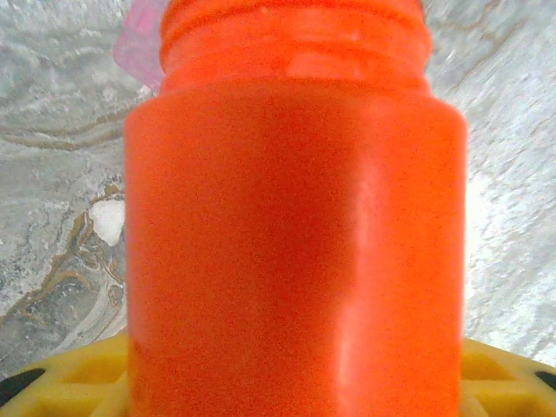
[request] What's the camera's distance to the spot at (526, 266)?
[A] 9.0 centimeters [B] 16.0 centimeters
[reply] [B] 16.0 centimeters
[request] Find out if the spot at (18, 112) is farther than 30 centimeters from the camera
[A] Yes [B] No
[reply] [B] No
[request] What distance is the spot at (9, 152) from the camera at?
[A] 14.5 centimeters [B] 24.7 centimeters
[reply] [A] 14.5 centimeters
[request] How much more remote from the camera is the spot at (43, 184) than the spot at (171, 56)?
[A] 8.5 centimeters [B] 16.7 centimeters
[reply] [A] 8.5 centimeters
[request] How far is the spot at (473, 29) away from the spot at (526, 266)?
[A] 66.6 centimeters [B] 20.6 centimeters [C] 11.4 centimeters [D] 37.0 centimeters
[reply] [C] 11.4 centimeters
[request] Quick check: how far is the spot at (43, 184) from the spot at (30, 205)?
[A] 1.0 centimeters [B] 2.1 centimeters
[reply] [A] 1.0 centimeters
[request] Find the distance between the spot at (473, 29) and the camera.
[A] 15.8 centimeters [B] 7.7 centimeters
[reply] [A] 15.8 centimeters
